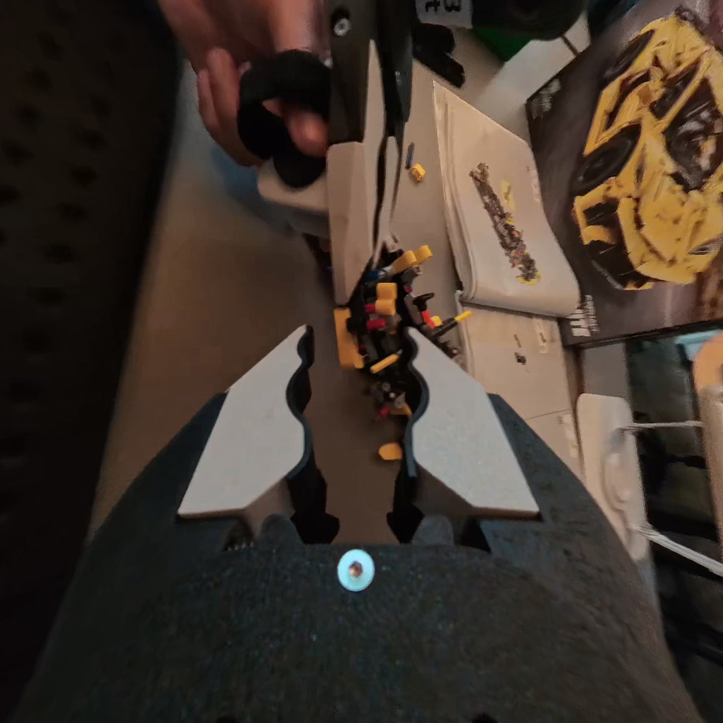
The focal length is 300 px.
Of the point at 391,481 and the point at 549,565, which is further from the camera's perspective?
the point at 391,481

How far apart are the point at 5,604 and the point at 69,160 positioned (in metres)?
0.20

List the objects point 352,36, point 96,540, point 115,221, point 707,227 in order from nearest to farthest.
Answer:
point 96,540 < point 352,36 < point 115,221 < point 707,227

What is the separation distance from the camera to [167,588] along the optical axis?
0.05 m

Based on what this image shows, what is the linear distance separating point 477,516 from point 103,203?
0.21 m

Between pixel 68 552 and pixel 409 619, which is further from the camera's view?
pixel 68 552

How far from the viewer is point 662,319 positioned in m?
0.33

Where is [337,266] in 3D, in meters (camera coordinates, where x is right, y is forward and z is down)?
(-0.011, 0.137, -0.043)

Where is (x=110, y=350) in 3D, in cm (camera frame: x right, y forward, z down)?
(-12.6, 15.3, -0.6)

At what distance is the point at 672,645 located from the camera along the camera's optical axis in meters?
1.61

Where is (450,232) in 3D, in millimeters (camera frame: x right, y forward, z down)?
(95, 323, -137)

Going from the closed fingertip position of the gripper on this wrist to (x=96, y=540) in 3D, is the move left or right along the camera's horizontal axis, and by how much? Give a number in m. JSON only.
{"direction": "left", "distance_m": 0.050}

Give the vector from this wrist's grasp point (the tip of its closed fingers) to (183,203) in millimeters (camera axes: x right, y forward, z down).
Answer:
(-113, 41, -85)

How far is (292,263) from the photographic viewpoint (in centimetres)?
22.6

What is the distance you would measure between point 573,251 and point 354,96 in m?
0.41

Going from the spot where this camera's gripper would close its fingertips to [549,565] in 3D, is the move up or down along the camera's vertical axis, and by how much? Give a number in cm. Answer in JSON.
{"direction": "down", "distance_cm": 5.1}

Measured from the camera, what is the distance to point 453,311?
1.017ft

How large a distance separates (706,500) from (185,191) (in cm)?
319.4

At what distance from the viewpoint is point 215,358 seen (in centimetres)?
18.9

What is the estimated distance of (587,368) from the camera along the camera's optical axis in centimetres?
44.1

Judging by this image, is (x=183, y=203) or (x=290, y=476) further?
(x=183, y=203)

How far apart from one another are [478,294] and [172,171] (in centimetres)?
26.7

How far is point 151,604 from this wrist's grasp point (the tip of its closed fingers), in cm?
12.2

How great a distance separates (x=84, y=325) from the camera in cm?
14.4

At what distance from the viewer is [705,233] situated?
30.3 centimetres

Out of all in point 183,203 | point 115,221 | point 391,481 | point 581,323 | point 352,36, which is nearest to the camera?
point 352,36

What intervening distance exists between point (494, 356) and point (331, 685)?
12.88 inches
